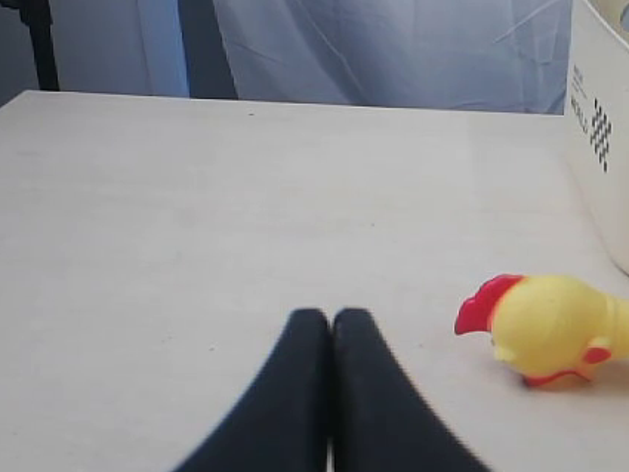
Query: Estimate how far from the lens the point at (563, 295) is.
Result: 35 centimetres
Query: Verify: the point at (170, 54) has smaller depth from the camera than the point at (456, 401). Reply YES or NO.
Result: NO
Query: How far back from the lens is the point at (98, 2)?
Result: 109 centimetres
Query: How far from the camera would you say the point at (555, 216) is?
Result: 52 centimetres
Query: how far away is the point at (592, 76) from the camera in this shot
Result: 47 centimetres
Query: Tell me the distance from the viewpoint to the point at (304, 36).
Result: 92 centimetres
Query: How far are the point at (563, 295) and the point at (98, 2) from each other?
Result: 94 centimetres
